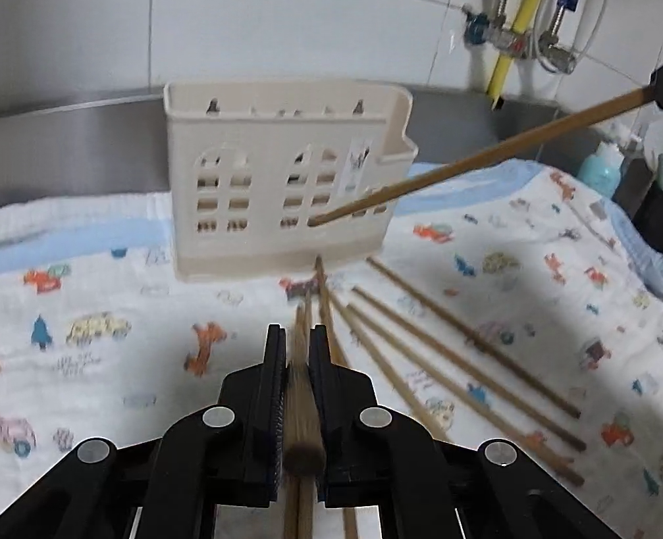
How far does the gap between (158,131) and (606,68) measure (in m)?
0.674

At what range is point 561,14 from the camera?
0.421m

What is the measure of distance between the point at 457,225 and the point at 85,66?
0.414 metres

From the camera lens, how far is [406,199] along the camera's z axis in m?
0.465

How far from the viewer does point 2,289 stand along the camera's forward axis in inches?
9.90

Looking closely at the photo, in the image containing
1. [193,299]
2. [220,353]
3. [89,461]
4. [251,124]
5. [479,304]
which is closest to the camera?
[89,461]

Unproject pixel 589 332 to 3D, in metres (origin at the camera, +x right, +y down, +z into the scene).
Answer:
(0.269, 0.071, 0.357)

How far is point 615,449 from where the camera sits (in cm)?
25.9

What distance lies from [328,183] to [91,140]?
20.9 centimetres

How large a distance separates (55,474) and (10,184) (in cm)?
34.0

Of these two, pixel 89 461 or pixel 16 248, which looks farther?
pixel 16 248

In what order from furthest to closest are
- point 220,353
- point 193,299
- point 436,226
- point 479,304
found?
point 436,226 → point 479,304 → point 193,299 → point 220,353

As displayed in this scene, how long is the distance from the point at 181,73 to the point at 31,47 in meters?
0.144

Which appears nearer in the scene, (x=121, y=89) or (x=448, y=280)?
(x=121, y=89)

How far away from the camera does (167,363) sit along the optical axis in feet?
0.833

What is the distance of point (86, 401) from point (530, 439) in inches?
12.29

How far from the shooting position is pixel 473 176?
552 millimetres

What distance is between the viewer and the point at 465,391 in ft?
0.930

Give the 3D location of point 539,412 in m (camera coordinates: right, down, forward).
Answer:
(0.167, 0.116, 0.280)

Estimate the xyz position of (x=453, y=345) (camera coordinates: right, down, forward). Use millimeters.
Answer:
(100, 62, 317)

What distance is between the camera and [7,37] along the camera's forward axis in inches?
8.31

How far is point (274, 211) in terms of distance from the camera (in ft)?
0.957

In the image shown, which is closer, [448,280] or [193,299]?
[193,299]
